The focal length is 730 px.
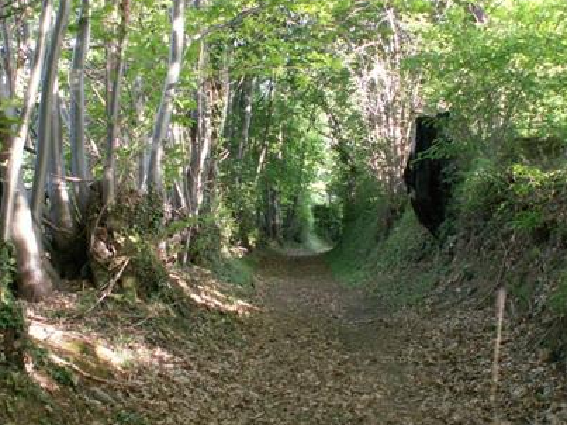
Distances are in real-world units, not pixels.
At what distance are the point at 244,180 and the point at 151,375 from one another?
17.1 m

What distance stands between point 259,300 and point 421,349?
19.4ft

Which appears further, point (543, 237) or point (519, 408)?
point (543, 237)

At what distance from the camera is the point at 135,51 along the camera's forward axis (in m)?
11.5

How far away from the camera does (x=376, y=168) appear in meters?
24.1

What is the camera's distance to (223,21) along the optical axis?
12.6 meters

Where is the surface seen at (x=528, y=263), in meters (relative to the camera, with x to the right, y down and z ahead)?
(3.51, 0.74, 10.39)

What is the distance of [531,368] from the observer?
796 cm

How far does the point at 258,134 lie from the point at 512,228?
18173 millimetres

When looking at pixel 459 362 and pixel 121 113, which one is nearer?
pixel 459 362

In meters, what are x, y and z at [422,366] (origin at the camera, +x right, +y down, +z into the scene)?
(1.80, 1.99, 9.39)

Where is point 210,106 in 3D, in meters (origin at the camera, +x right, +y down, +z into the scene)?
(-1.67, -2.43, 16.54)

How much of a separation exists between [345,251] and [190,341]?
18321 millimetres

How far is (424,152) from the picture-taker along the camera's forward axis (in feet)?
48.8

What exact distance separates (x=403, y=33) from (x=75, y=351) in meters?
14.3

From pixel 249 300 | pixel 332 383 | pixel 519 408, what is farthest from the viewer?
pixel 249 300

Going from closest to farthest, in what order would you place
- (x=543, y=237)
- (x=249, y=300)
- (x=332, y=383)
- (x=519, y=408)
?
1. (x=519, y=408)
2. (x=332, y=383)
3. (x=543, y=237)
4. (x=249, y=300)

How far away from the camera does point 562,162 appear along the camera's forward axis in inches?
422

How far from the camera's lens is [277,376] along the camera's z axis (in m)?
9.24

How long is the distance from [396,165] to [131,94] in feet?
33.7

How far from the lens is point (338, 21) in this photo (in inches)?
637

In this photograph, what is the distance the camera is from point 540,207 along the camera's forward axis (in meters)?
10.6

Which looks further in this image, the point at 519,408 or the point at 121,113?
the point at 121,113
